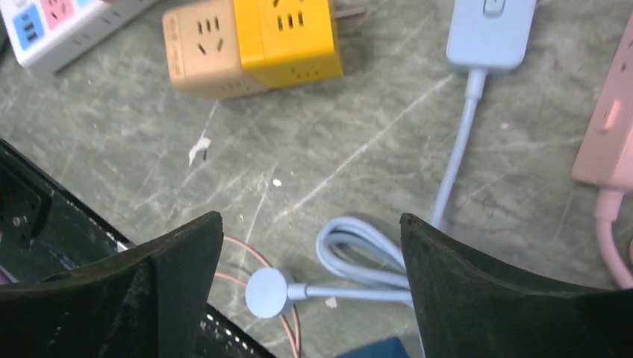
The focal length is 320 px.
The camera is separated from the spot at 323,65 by 212 millimetres.
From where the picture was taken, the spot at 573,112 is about 202 millimetres away.
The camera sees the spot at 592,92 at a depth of 198 millimetres.
